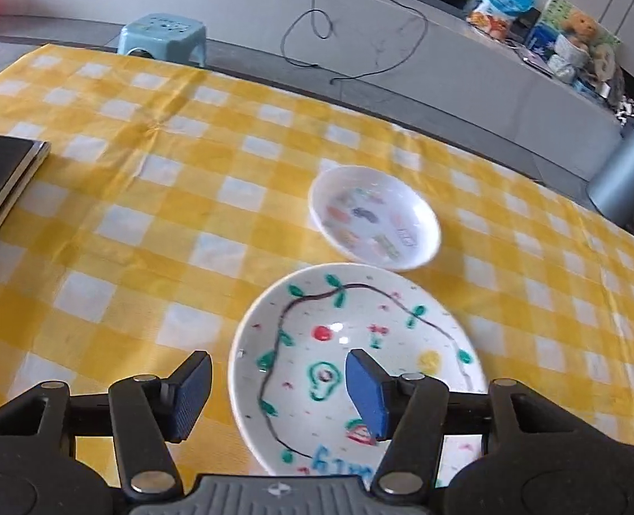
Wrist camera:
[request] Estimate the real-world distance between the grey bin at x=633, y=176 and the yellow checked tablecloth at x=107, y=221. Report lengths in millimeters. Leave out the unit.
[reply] 1685
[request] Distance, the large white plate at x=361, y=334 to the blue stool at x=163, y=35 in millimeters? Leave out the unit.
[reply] 1020
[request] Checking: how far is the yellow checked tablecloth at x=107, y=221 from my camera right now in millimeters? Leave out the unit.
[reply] 235
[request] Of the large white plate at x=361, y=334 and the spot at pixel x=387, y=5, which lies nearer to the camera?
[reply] large white plate at x=361, y=334
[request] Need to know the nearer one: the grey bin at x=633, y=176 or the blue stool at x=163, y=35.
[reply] blue stool
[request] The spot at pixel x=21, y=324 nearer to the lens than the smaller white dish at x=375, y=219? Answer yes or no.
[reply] Yes.
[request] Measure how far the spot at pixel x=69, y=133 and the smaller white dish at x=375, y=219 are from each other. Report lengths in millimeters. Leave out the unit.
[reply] 240
